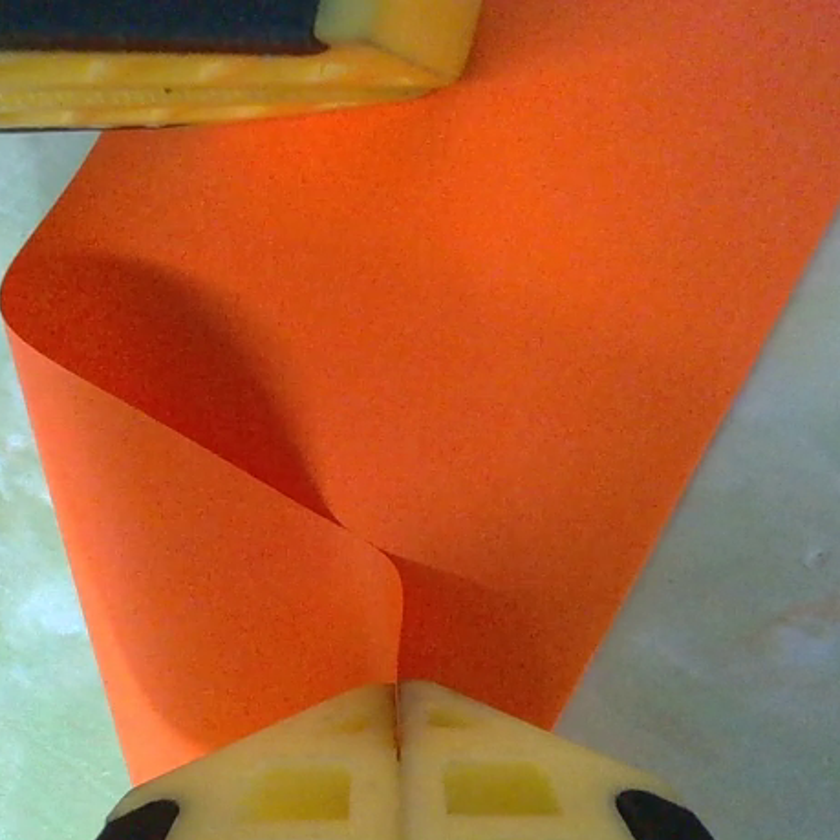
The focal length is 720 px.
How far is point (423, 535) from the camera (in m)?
0.092
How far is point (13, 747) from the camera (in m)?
0.123
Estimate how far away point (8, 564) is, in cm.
12.3
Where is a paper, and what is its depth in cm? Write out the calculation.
Pixel: (381, 379)
Edge pixels: (462, 82), (551, 722)
Span in the image = √((551 - 462)² + (722 - 82)²) = 646 px
Physical span ≈ 8.1 cm
Depth = focal length × physical span / span in the image = 720 × 8.1 / 646 = 9.0 cm
